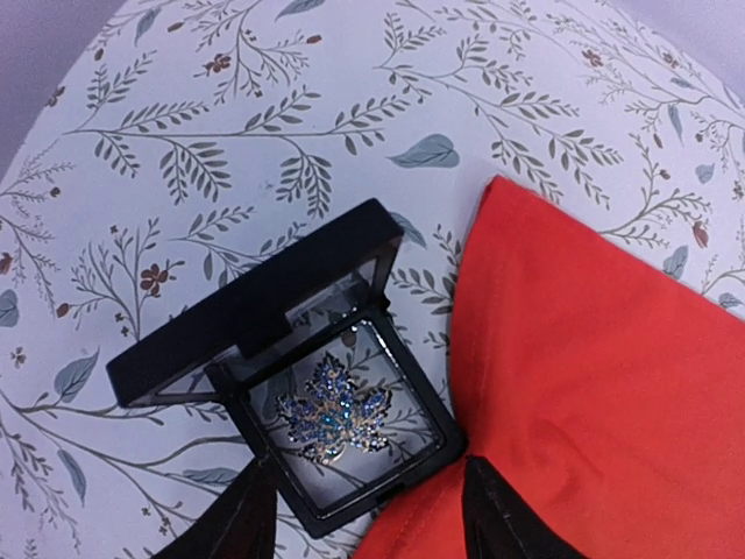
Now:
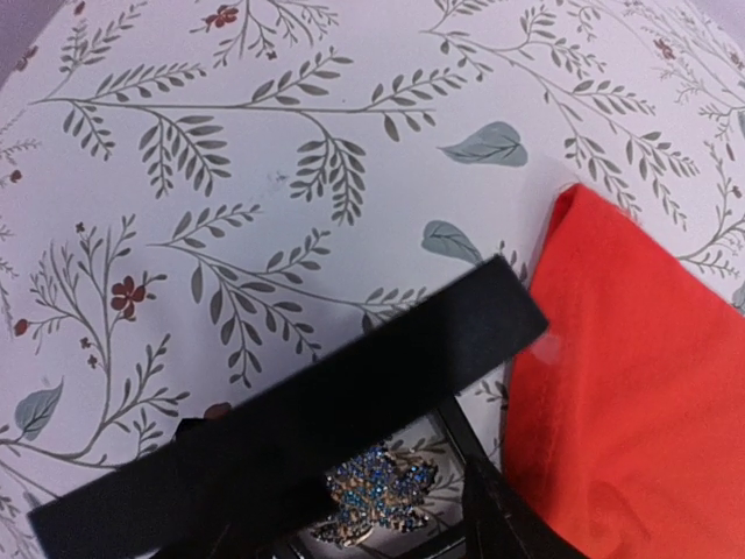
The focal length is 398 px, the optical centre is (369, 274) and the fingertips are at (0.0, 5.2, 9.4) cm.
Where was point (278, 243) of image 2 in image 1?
[268, 234]
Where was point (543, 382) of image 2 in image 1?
[474, 327]
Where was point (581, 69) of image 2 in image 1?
[509, 85]
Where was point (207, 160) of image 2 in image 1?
[213, 175]
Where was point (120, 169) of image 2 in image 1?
[145, 184]
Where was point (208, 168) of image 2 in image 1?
[214, 181]
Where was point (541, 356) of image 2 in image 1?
[474, 310]
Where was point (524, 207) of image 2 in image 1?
[457, 198]
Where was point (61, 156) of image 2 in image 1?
[94, 175]
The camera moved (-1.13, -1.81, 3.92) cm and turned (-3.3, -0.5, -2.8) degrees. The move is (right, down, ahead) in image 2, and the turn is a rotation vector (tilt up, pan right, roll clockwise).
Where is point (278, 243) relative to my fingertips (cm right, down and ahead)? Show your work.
Same point in image 1: (268, 234)
Lens distortion: small
With the camera's turn undone = (268, 234) rotated by (3.3, 0.5, 2.8) degrees = (274, 206)
Parallax in y = 206 − 243 = -37 px
Pixels from centre = 206 − 274 = -68 px
Depth = (focal length × move down − pixels from centre × move ahead) / parallax = (398 × (-1.81) − (-68) × 3.92) / (-37) = (-720.38 − (-266.56)) / (-37) = -453.82 / (-37) = 12.3 cm
Right of the camera = (x − centre x) × depth / focal length = (278 − 369) × 12.3 / 398 = -2.8 cm
Down from the camera = (y − centre y) × depth / focal length = (243 − 274) × 12.3 / 398 = -1.0 cm
Offset = (right, down, depth) − fingertips = (-2.8, -1.0, 12.3) − (0.0, 5.2, 9.4) = (-2.8, -6.2, 2.9) cm
Between the fingers? no
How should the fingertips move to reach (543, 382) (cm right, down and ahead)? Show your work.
Same point in image 1: (474, 327)
Lens distortion: too large to triangulate
Estimated depth ≈ 10.8 cm
Right of the camera ≈ 5.2 cm
Down from the camera ≈ 3.2 cm
Offset = (right, down, depth) − fingertips = (5.2, 3.2, 10.8) − (0.0, 5.2, 9.4) = (5.2, -2.0, 1.4) cm
Between the fingers? no
